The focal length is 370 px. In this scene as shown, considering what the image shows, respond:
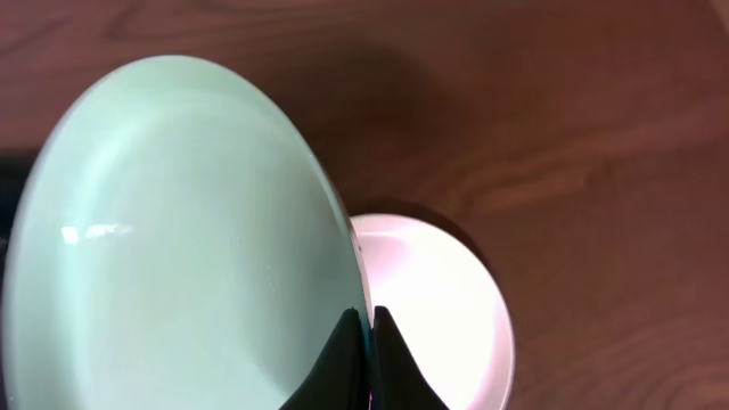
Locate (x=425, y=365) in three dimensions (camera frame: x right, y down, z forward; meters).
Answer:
(0.048, 0.120, 0.274)

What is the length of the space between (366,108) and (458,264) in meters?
0.153

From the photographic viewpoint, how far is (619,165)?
0.994ft

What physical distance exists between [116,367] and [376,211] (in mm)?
200

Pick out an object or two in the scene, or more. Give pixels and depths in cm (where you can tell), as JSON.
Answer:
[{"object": "small white round plate", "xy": [443, 308], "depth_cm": 28.2}, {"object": "pale-aqua round plate", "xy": [171, 251]}]

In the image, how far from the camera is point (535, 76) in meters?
0.324

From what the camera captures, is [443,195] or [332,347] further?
[443,195]

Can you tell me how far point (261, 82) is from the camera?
1.092ft

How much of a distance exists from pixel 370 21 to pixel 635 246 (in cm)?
29.5

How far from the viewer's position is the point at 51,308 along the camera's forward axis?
0.151 metres

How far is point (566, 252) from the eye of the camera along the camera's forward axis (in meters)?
0.289

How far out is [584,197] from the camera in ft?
0.979

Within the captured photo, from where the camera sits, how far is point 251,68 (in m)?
0.336

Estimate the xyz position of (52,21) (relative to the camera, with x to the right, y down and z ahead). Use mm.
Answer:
(-300, -177, 356)

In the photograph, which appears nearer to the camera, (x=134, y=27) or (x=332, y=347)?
(x=332, y=347)

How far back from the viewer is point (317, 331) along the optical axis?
0.378ft

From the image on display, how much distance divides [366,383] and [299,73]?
30.9cm
